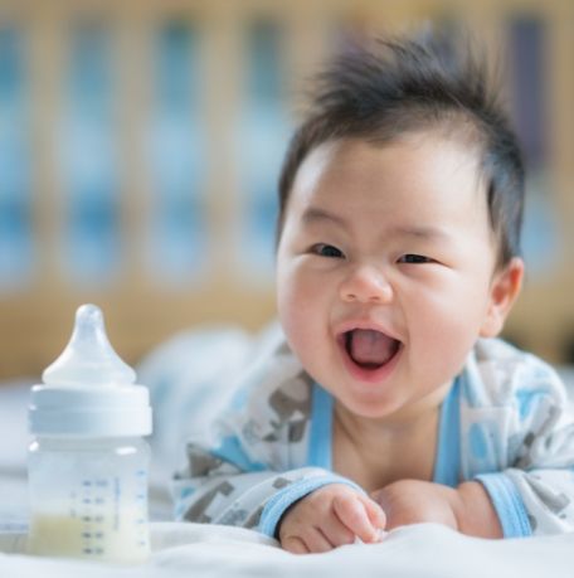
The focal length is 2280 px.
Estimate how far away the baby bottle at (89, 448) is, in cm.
122.6
